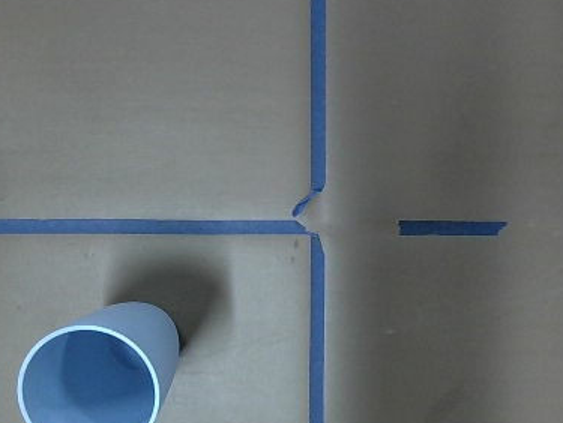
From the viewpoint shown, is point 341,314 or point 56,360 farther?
point 341,314

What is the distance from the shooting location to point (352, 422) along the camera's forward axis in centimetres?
49.3

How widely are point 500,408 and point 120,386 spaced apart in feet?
0.876

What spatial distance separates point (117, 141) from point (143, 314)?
0.118 meters

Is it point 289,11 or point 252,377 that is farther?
point 252,377

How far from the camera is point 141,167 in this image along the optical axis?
1.585 ft

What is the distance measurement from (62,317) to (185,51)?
0.669 feet

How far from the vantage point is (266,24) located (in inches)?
18.24

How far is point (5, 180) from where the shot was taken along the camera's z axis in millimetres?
492

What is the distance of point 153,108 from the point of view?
0.477 metres

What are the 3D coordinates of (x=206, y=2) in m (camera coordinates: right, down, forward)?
(-0.048, -0.137, 0.465)

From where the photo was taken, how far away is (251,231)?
18.97 inches

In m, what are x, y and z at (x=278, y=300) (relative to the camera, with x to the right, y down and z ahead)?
(-0.002, 0.063, 0.487)

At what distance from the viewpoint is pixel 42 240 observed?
49.6 cm

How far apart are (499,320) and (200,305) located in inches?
8.26

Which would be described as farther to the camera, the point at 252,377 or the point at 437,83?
the point at 252,377

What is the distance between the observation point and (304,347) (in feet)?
1.606

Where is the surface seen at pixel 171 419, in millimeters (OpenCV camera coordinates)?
(-78, 150, 506)

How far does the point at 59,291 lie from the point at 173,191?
10.8 cm

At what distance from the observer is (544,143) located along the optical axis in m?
0.456

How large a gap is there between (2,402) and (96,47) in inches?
10.26
